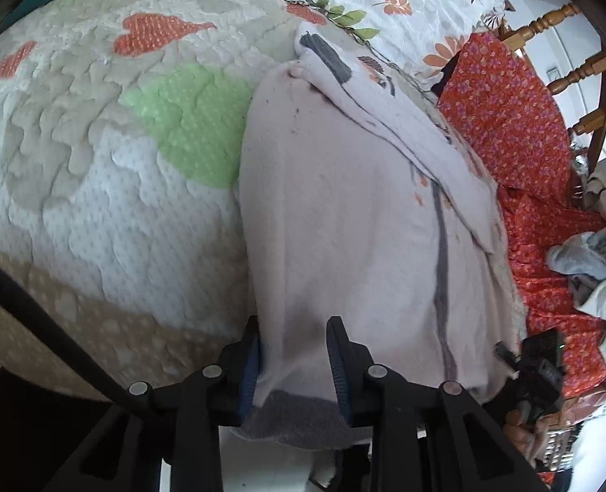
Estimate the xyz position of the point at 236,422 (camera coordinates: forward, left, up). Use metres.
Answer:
(0.060, 0.020, -0.053)

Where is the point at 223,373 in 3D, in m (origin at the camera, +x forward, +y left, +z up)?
(0.070, 0.026, -0.041)

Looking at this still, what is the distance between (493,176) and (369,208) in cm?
85.5

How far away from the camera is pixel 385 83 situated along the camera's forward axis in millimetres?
320

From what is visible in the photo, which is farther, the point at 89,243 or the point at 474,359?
the point at 474,359

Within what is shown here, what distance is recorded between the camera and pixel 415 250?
20.1 cm

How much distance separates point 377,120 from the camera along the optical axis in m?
0.240

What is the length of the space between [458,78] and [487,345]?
652 millimetres

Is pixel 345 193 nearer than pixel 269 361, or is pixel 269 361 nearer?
pixel 269 361

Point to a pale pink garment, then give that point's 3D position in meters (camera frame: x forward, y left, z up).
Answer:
(352, 213), at (0.164, -0.033, 0.022)

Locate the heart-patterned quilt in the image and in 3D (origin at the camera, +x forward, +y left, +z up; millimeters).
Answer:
(108,156), at (86, 90, 43)

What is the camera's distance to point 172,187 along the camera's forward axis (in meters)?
0.103

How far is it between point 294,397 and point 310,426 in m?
0.026

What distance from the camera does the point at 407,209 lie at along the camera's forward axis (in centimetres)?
21.4

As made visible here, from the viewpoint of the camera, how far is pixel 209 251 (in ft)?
0.360

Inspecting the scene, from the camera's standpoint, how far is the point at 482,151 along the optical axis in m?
0.633

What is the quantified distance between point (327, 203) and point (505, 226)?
78.0 centimetres

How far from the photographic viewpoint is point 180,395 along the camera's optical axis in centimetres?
5.8
